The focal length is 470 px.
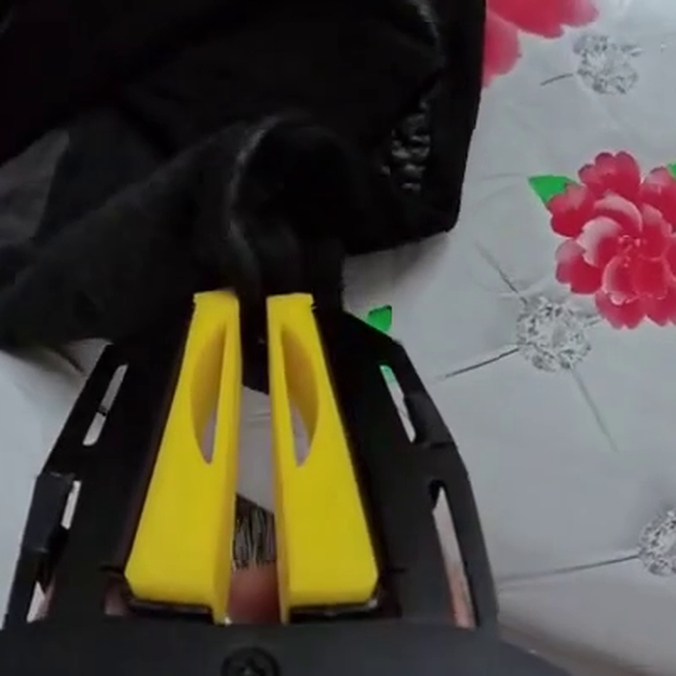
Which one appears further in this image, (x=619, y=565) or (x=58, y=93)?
(x=58, y=93)

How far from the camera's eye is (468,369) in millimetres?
228

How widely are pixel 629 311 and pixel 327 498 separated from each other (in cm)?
19.8

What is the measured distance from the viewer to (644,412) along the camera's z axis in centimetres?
20.3

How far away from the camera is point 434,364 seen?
23.2 centimetres

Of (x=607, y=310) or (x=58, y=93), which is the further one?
(x=58, y=93)

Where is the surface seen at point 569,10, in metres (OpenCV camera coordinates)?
(0.136, -0.171, 0.208)

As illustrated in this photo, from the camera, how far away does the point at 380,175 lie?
0.227 meters

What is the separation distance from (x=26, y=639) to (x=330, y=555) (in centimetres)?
4.3

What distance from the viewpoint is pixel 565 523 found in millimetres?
213

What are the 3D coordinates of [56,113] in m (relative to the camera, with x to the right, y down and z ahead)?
(-0.214, -0.177, 0.296)

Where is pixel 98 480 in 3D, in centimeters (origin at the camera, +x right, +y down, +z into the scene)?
(-3.8, 2.4, 6.8)

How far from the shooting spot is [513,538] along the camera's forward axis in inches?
8.67

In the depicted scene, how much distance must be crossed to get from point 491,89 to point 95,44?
280 mm

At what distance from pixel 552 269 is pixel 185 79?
0.242 m

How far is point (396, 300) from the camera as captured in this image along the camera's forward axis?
0.239 metres

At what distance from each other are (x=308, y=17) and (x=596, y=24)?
0.161 m

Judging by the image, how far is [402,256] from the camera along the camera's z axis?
23.8 centimetres

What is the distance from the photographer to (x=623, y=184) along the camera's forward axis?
20.6 centimetres

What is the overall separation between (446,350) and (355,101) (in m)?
0.134
